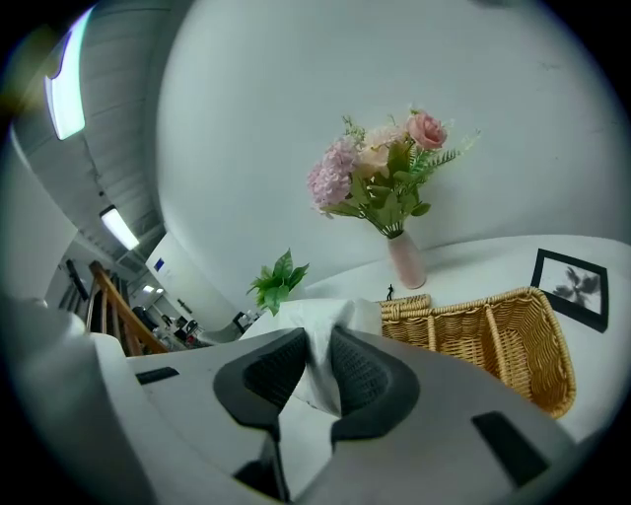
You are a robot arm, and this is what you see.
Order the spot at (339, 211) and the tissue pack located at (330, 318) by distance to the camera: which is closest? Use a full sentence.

From the camera's viewpoint, the closer of the spot at (339, 211) and the tissue pack located at (330, 318) is the tissue pack located at (330, 318).

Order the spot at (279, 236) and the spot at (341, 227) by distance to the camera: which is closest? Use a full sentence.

From the camera's viewpoint, the closer of the spot at (279, 236) and the spot at (341, 227) is the spot at (341, 227).

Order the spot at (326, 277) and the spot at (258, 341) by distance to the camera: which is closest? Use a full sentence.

From the camera's viewpoint, the closer of the spot at (326, 277) and the spot at (258, 341) is the spot at (258, 341).

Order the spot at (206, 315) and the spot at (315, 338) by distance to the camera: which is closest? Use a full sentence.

From the camera's viewpoint, the closer of the spot at (206, 315) and the spot at (315, 338) is the spot at (315, 338).

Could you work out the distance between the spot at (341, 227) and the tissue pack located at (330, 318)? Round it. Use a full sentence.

Measured in 3D, the distance from the spot at (341, 227) to the tissue pack located at (330, 318) is 36 centimeters.

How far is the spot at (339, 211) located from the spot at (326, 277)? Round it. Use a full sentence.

From the spot at (339, 211) to the spot at (326, 277) it is 39 centimeters.

